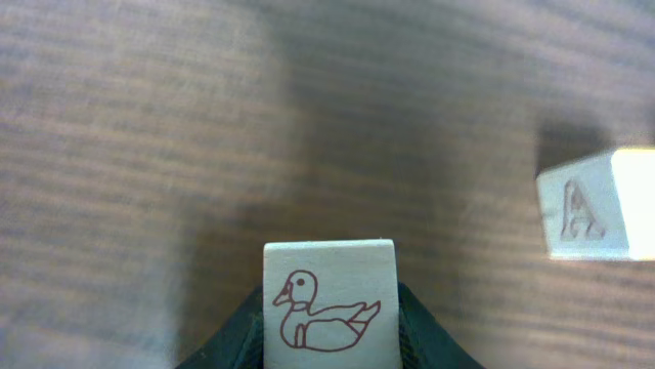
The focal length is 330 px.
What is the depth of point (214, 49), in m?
0.117
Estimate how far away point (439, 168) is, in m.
0.119
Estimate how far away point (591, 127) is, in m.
0.132
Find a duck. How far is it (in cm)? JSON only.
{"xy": [325, 329], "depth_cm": 7.4}
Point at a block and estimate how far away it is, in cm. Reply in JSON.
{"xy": [331, 280], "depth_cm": 7.7}
